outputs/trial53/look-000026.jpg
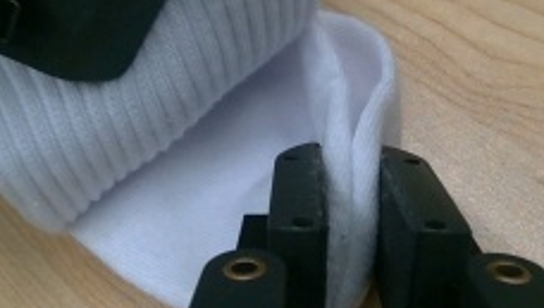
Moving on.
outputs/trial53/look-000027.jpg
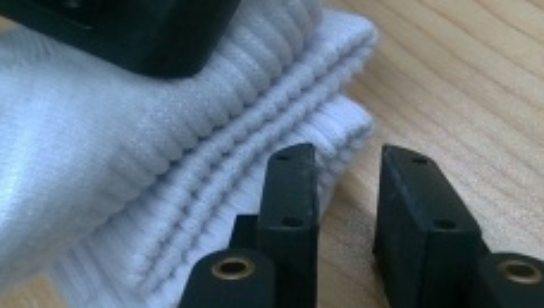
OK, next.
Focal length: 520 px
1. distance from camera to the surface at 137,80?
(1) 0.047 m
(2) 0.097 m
(2)
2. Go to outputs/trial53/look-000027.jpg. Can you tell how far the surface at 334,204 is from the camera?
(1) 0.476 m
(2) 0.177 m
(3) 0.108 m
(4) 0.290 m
(3)
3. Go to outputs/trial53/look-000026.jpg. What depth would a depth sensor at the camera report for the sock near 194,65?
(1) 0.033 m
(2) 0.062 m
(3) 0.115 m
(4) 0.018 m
(3)
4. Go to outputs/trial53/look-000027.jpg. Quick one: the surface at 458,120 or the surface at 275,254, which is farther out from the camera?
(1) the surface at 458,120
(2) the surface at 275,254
(1)
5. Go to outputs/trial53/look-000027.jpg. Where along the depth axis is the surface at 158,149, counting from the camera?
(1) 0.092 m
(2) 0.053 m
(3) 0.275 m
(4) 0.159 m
(1)
